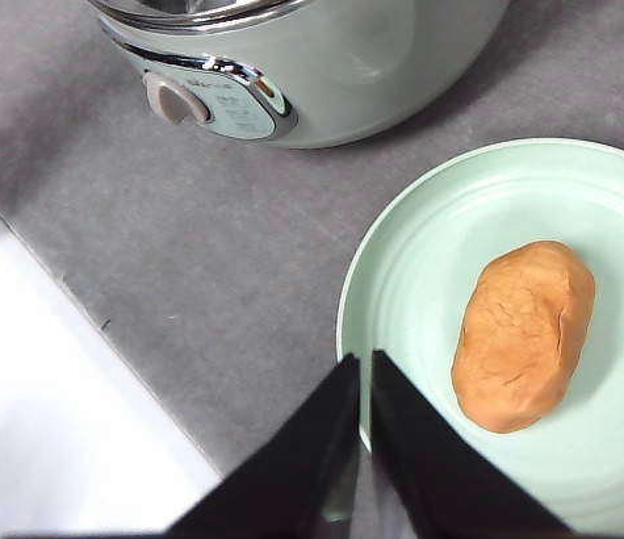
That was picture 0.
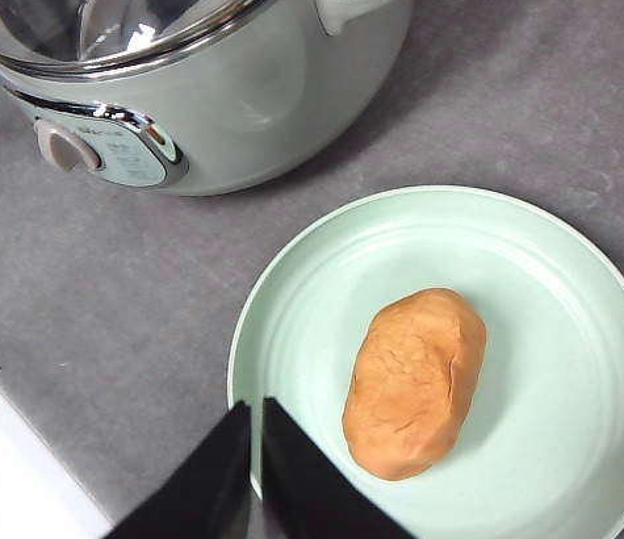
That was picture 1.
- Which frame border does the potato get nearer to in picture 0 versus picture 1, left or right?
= right
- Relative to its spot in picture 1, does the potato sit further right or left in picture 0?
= right
